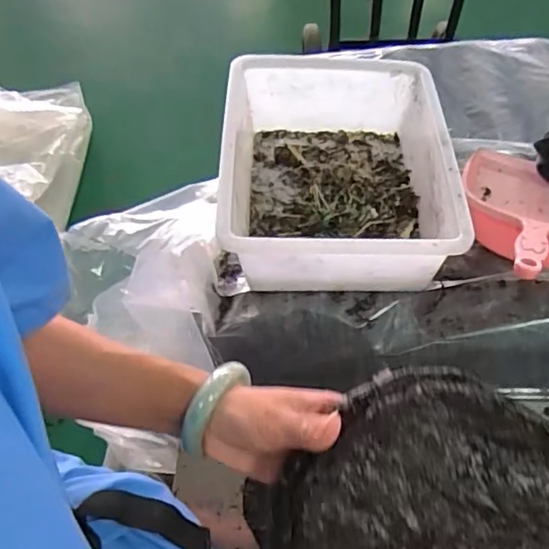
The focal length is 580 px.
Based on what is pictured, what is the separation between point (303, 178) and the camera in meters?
0.81

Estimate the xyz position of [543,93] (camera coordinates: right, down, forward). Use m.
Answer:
(0.758, -0.505, 1.559)

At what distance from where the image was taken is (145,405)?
40.2 cm

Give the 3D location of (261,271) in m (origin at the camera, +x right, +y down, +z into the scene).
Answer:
(-0.010, -0.002, 0.664)

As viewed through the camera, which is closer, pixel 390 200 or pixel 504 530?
pixel 504 530

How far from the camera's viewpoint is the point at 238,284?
0.70 metres

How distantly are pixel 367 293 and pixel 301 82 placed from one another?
330mm

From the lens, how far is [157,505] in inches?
18.52

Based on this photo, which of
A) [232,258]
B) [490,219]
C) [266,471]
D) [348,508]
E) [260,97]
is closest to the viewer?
[348,508]

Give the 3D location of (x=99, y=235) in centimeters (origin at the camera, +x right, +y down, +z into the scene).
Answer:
(-34.3, -7.6, 121.1)

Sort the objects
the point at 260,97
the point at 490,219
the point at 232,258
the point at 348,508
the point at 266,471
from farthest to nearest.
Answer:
the point at 260,97 → the point at 232,258 → the point at 490,219 → the point at 266,471 → the point at 348,508

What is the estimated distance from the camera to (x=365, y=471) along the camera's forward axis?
0.35 metres

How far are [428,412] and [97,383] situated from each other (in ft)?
0.72

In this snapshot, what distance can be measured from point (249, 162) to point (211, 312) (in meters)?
0.25

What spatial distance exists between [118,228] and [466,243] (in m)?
0.79

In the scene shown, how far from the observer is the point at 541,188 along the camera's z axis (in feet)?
2.55

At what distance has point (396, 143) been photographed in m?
0.87

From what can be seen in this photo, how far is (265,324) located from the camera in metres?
0.69

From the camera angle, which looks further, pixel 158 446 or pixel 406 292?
pixel 158 446

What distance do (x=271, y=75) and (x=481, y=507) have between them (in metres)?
0.65

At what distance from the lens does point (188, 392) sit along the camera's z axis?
0.40 metres

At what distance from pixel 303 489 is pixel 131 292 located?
59.7cm
